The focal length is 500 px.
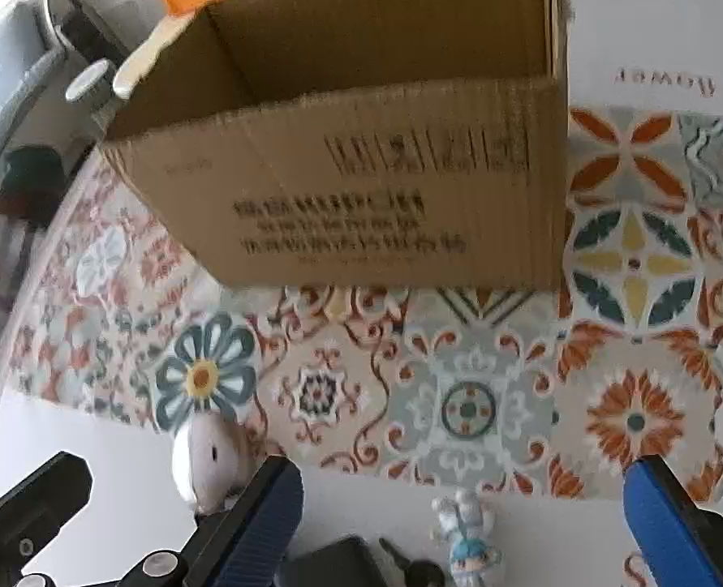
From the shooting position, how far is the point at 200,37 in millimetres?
299

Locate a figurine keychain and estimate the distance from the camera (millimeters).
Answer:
(468, 538), 208 millimeters

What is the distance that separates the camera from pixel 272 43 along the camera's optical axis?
32.2 cm

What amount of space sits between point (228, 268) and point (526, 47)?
23.9cm

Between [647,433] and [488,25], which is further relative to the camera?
[488,25]

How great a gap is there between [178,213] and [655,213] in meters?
0.29

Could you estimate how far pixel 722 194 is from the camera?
0.27 meters

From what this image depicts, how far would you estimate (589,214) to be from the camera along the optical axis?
29.5 centimetres

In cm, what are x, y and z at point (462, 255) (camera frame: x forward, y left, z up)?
(25.8, -5.2, 2.0)

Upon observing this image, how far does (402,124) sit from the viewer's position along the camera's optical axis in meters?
0.19

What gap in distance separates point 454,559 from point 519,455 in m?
0.07

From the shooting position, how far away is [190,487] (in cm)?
26.2

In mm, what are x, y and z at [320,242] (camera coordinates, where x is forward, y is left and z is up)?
(275, 23, 28)

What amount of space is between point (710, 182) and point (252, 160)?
0.957 feet

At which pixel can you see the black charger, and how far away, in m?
[335, 586], 0.209 m

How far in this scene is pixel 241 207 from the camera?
0.26 metres

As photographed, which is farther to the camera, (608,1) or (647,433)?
(608,1)

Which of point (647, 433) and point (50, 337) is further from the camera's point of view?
point (50, 337)

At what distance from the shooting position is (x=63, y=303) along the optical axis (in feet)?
1.43
